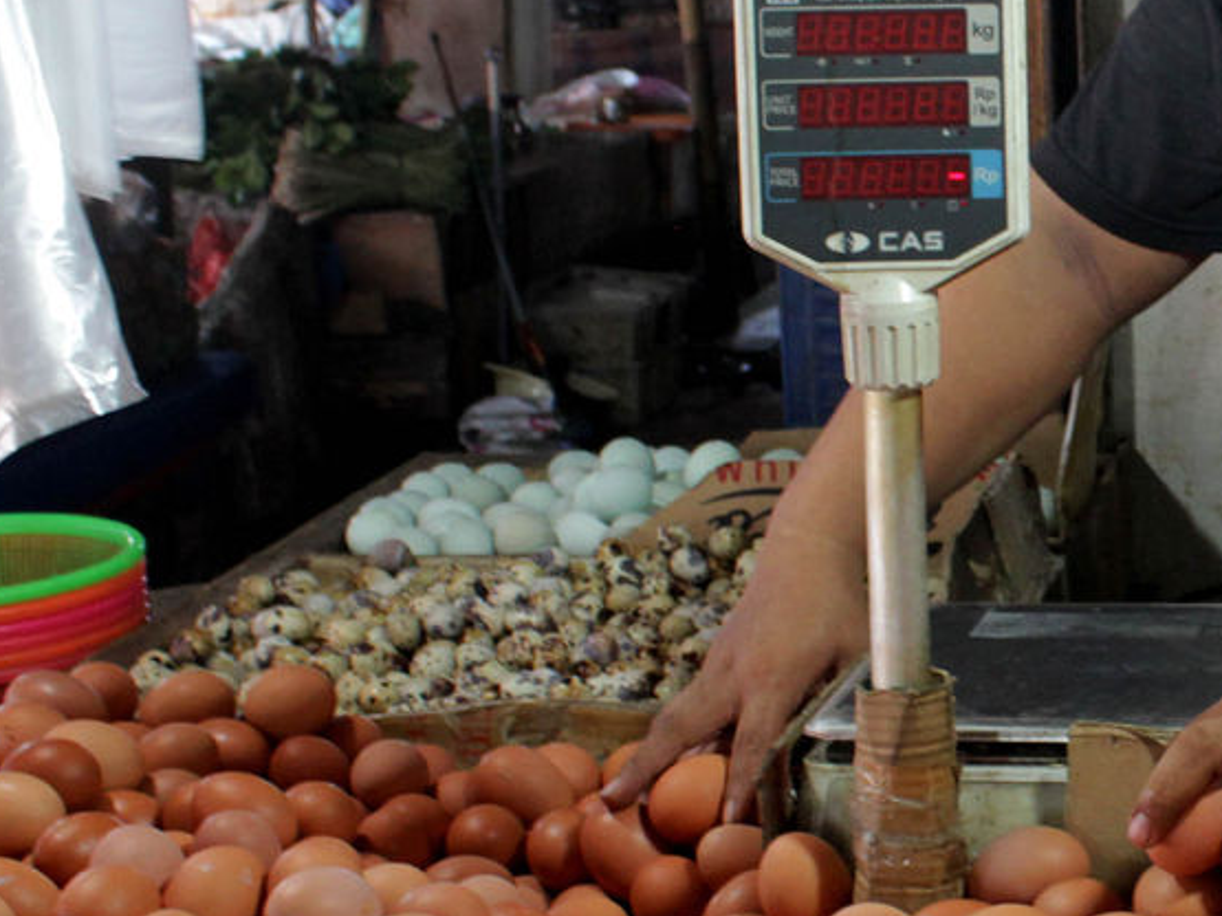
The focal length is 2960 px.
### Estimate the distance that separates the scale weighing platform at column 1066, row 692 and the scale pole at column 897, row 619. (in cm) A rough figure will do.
26

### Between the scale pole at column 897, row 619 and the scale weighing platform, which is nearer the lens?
scale pole

